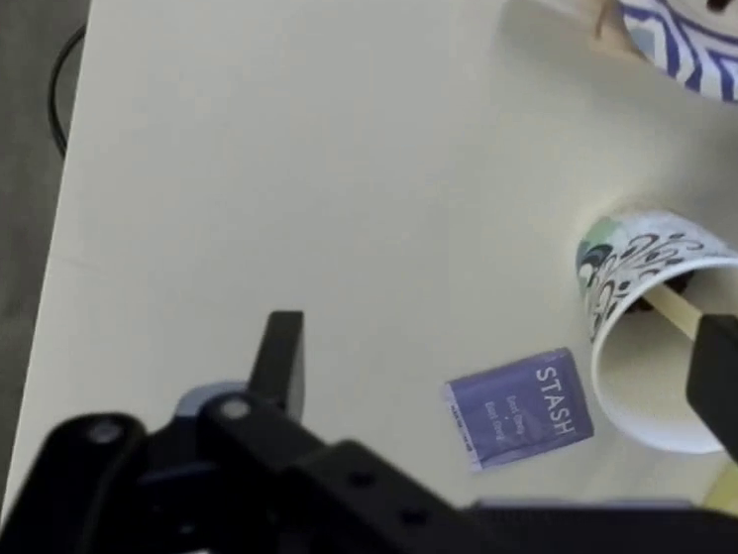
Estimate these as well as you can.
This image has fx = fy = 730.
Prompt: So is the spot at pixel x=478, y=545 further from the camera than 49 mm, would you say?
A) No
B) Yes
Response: B

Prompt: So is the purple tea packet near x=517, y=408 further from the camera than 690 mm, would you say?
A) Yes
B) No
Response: B

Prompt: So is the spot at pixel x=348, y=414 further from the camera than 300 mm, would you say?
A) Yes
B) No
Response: A

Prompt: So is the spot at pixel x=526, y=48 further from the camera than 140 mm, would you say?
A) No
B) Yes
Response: B

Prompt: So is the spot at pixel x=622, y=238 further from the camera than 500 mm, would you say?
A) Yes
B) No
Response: B

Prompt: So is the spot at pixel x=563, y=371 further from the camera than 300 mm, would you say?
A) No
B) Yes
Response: B

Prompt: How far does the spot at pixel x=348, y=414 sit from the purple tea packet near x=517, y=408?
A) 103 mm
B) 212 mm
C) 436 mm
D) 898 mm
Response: A

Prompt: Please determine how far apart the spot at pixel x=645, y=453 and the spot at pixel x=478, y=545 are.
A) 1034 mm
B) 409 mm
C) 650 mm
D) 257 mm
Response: B

